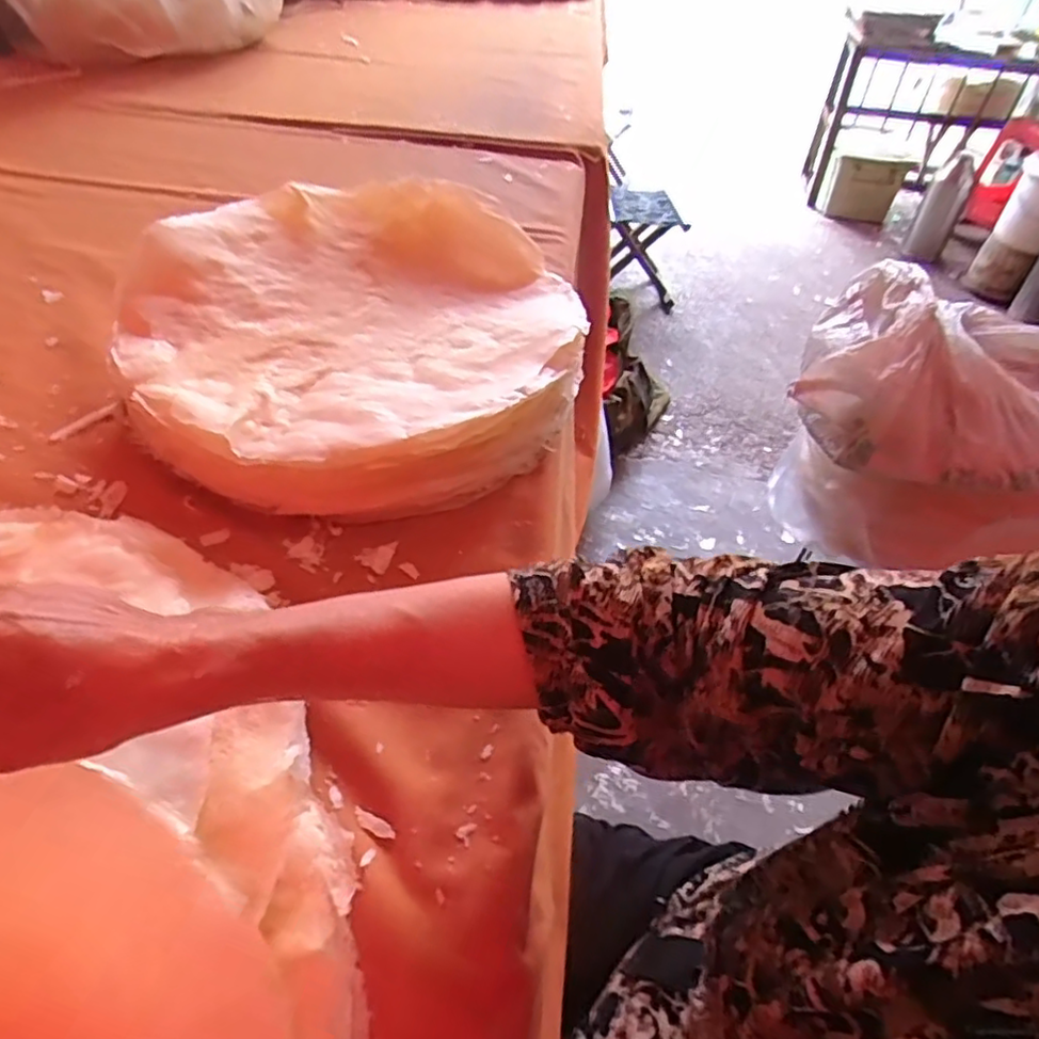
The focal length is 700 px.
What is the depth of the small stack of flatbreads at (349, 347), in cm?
57.7
